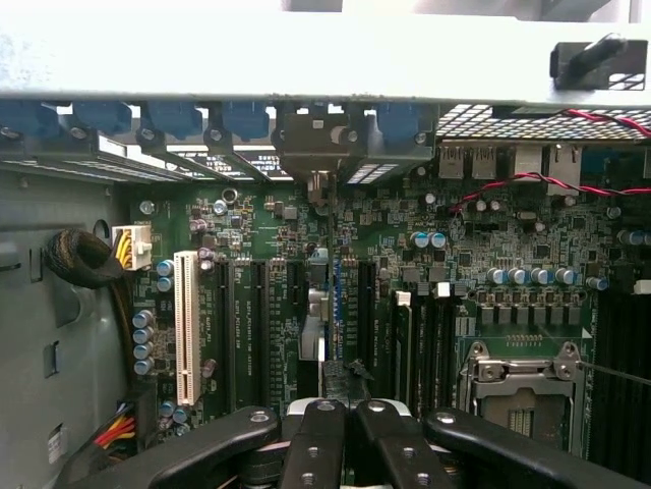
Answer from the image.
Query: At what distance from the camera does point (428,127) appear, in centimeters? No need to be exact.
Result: The camera is 12 cm from point (428,127).
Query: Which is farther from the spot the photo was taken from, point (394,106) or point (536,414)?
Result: It's point (536,414).
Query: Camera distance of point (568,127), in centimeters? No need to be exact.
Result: About 17 cm.
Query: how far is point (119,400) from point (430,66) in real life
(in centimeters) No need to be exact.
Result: About 22 cm apart.
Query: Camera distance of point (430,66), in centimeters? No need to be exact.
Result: Roughly 8 cm.
